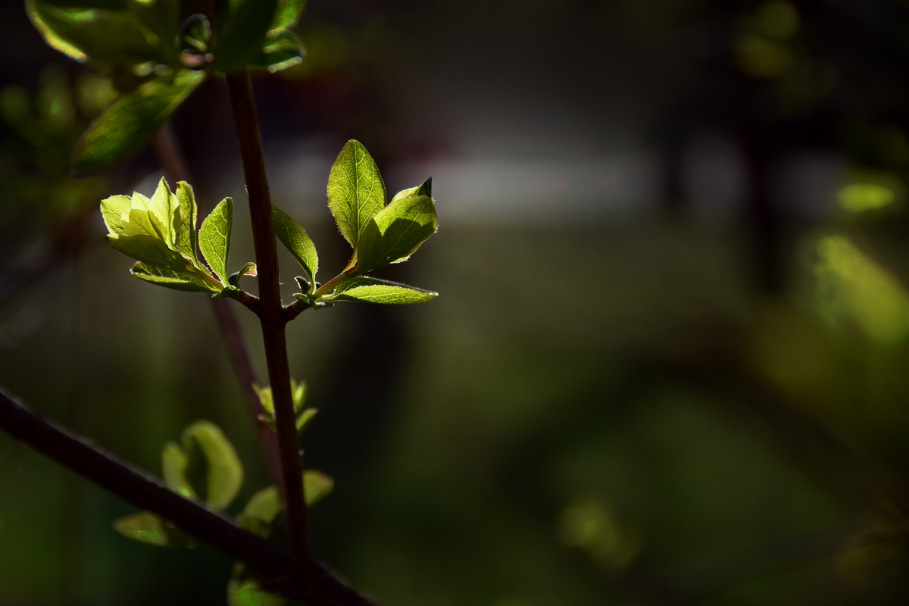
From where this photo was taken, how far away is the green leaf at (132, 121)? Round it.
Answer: 17 cm
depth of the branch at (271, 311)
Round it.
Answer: 16 cm
